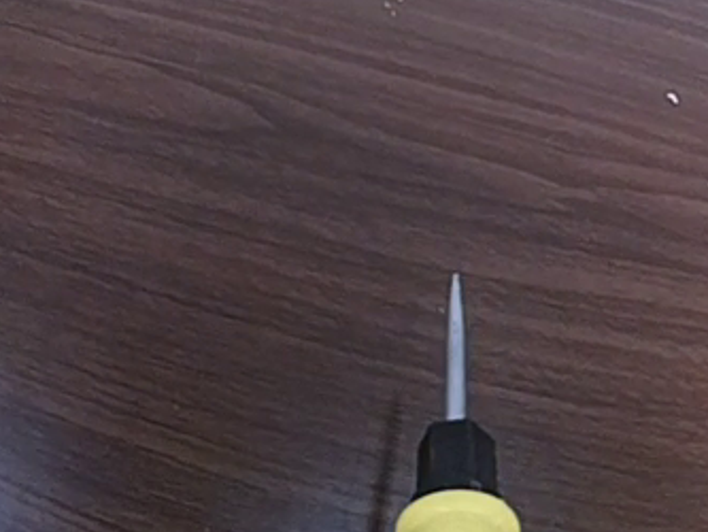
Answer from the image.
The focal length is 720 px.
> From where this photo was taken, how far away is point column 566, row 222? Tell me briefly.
Looking through the camera, point column 566, row 222 is about 10.0 inches away.
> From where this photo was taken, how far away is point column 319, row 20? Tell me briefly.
Looking through the camera, point column 319, row 20 is about 12.3 inches away.
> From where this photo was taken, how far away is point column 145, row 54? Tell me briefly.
Looking through the camera, point column 145, row 54 is about 11.4 inches away.
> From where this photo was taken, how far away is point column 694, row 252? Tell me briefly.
Looking through the camera, point column 694, row 252 is about 9.9 inches away.
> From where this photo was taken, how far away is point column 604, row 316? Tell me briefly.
Looking through the camera, point column 604, row 316 is about 9.1 inches away.
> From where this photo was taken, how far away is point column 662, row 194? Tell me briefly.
Looking through the camera, point column 662, row 194 is about 10.6 inches away.
